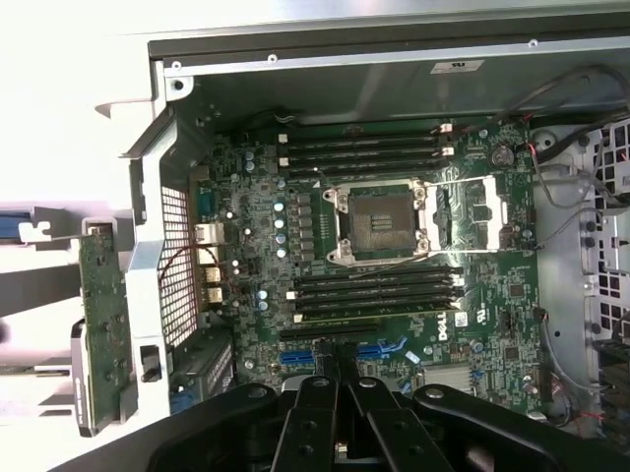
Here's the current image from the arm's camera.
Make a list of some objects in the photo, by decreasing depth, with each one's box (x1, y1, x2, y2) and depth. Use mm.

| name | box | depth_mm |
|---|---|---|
| green circuit board | [193, 120, 544, 413] | 353 |
| metal CPU socket | [348, 191, 417, 253] | 350 |
| green circuit board | [79, 228, 133, 429] | 315 |

